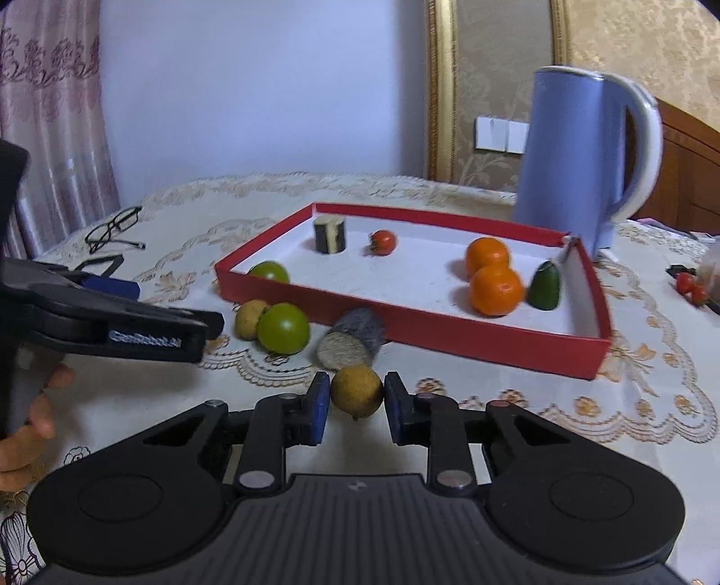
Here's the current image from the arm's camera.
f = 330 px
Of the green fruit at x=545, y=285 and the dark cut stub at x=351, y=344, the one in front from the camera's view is the dark cut stub.
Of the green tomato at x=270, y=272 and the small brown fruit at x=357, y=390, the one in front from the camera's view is the small brown fruit.
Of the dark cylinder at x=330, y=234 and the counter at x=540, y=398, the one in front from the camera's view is the counter.
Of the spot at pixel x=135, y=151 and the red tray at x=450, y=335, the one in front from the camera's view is the red tray at x=450, y=335.
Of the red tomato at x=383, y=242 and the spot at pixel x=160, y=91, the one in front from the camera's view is the red tomato at x=383, y=242.
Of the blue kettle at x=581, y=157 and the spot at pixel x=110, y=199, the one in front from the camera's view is the blue kettle at x=581, y=157.
